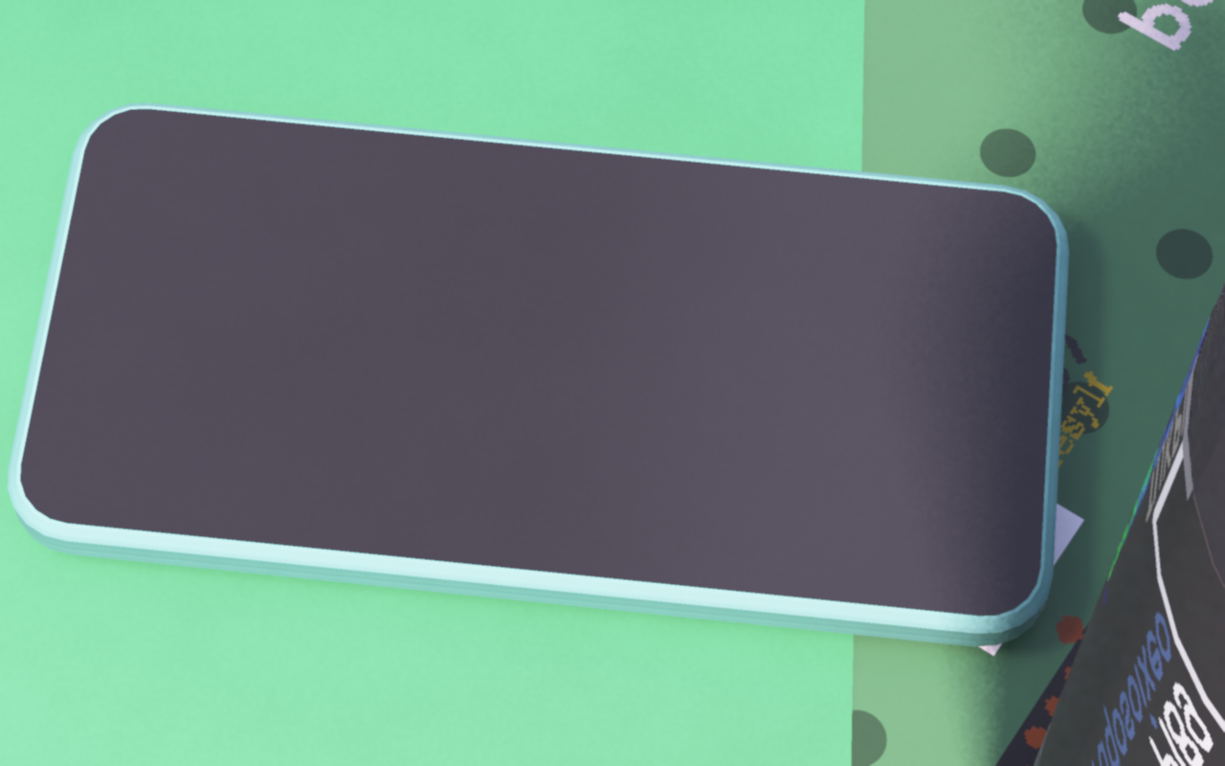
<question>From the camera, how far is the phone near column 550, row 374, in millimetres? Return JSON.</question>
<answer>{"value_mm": 460}</answer>
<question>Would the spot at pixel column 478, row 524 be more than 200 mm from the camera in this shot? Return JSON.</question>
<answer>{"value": true}</answer>
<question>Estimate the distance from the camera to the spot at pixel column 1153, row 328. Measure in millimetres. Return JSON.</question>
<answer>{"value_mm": 474}</answer>
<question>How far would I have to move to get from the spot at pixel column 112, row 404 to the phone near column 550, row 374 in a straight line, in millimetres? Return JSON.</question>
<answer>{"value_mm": 63}</answer>
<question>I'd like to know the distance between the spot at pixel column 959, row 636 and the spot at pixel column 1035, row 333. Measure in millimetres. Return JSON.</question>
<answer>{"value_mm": 47}</answer>
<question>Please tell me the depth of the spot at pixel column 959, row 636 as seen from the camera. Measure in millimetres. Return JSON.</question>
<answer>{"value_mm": 447}</answer>
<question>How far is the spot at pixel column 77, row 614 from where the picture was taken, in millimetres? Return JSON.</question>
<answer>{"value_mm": 453}</answer>
